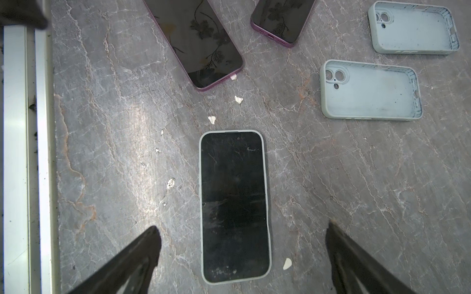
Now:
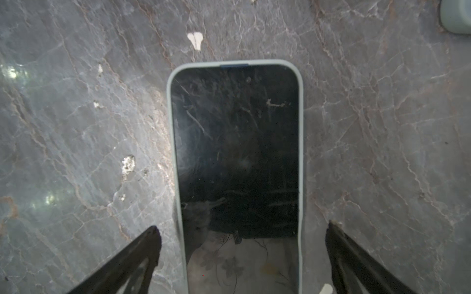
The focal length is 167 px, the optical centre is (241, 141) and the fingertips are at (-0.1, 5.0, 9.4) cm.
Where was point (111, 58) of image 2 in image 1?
[168, 127]
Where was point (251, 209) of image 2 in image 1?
[241, 205]
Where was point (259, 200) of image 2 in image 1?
[245, 199]
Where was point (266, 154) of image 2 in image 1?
[247, 174]
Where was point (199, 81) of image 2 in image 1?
[215, 139]
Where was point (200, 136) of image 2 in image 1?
[214, 165]
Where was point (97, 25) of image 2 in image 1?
[163, 112]
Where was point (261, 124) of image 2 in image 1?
[245, 159]
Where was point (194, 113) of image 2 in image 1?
[212, 154]
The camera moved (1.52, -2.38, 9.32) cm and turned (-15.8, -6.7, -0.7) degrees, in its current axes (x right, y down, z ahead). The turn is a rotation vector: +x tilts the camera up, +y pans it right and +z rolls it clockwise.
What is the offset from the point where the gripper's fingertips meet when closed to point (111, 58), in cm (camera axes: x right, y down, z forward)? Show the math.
Same point in image 1: (168, 127)
Lens distortion: small
Corrected for the turn = (168, 127) rotated by (15.8, 6.7, 0.7) degrees = (187, 79)
Disparity in x = 187 − 111 = 76 px
Pixels from centre = 187 − 241 = -54 px
Depth = (focal length × move right − pixels from centre × move ahead) ÷ disparity = (167 × 1.52 − (-54) × 9.32) ÷ 76 = (253.84 − (-503.28)) ÷ 76 = 757.12 ÷ 76 = 10.0 cm
Right of the camera ≈ -7.8 cm
Down from the camera ≈ -4.6 cm
Offset = (right, down, depth) − fingertips = (-7.8, -4.6, 10.0) − (-0.1, 5.0, 9.4) = (-7.7, -9.6, 0.6) cm
Would the fingertips close on that exact spot? no
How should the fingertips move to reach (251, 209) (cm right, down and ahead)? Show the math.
Same point in image 1: (241, 205)
Lens distortion: small
Corrected for the turn = (241, 205) rotated by (15.8, 6.7, 0.7) degrees = (260, 156)
Disparity in y = 156 − 209 = -53 px
Pixels from centre = 156 − 141 = 15 px
Depth = (focal length × move down − pixels from centre × move ahead) ÷ disparity = (167 × (-2.38) − 15 × 9.32) ÷ (-53) = (-397.46 − 139.8) ÷ (-53) = -537.26 ÷ (-53) = 10.1 cm
Right of the camera ≈ 0.6 cm
Down from the camera ≈ 3.9 cm
Offset = (right, down, depth) − fingertips = (0.6, 3.9, 10.1) − (-0.1, 5.0, 9.4) = (0.7, -1.1, 0.7) cm
Would the fingertips close on that exact spot? maybe
